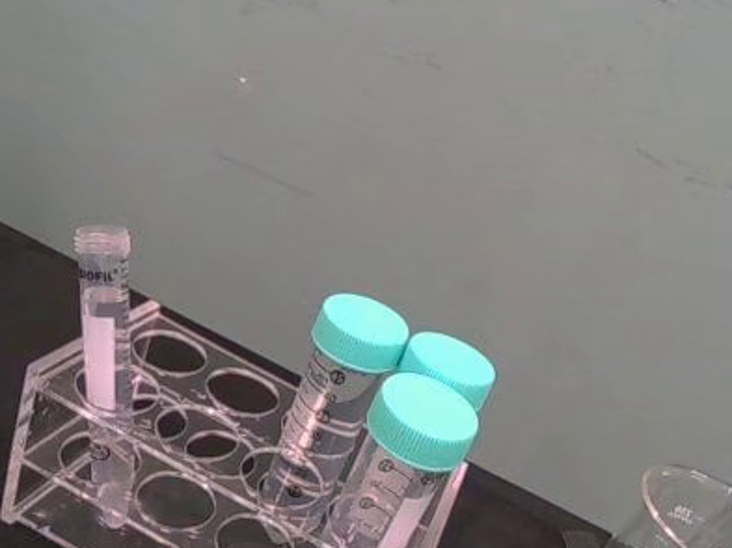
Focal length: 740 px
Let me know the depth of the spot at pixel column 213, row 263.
Roughly 84.8 centimetres.
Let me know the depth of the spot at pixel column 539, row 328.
Roughly 75.1 centimetres.
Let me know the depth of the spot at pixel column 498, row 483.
Roughly 39.6 centimetres.
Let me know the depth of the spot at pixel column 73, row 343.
Roughly 26.8 centimetres.
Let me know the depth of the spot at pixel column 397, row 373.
Roughly 23.9 centimetres.
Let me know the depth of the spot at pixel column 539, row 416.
Roughly 78.0 centimetres.
